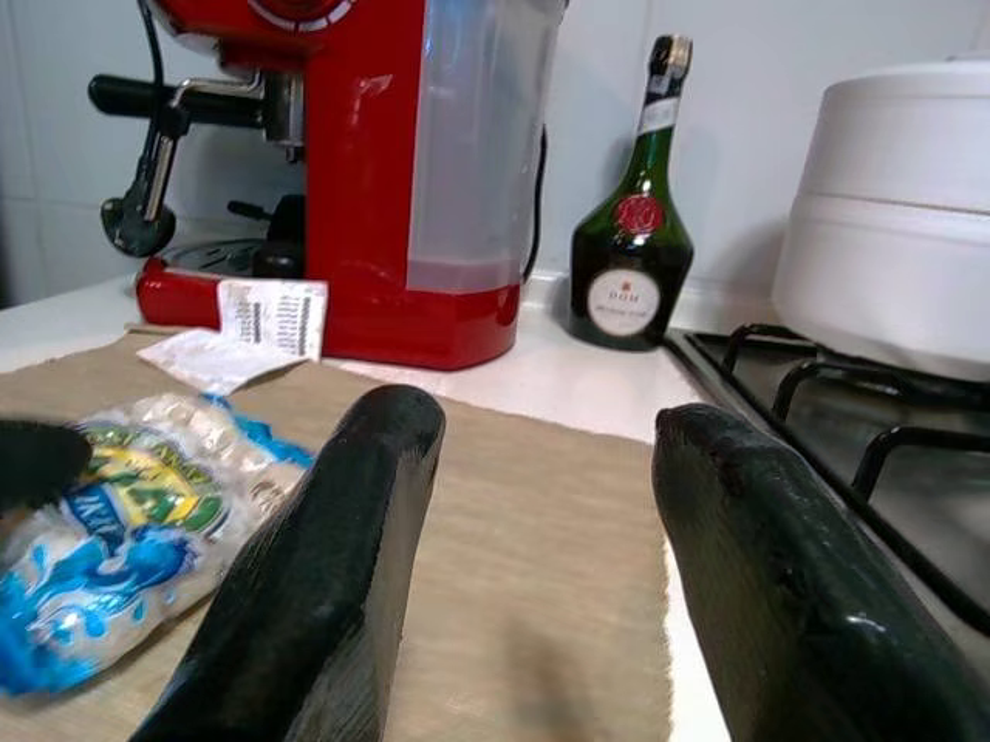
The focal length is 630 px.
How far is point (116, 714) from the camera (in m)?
0.141
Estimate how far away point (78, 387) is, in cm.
31.6
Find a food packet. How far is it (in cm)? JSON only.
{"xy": [183, 478], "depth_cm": 20.4}
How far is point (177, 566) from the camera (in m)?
0.170
